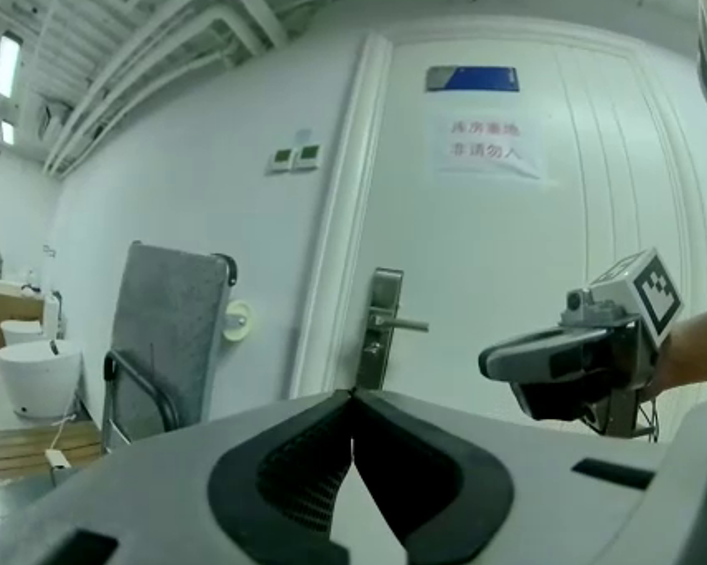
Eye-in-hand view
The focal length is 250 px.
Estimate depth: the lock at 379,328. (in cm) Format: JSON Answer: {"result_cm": 62}
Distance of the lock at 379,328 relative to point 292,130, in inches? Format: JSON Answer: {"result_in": 30}
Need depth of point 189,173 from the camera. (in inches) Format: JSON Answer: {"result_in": 40}
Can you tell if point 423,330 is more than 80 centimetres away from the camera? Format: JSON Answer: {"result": false}
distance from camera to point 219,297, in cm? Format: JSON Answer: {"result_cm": 57}
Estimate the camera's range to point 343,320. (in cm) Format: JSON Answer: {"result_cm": 66}
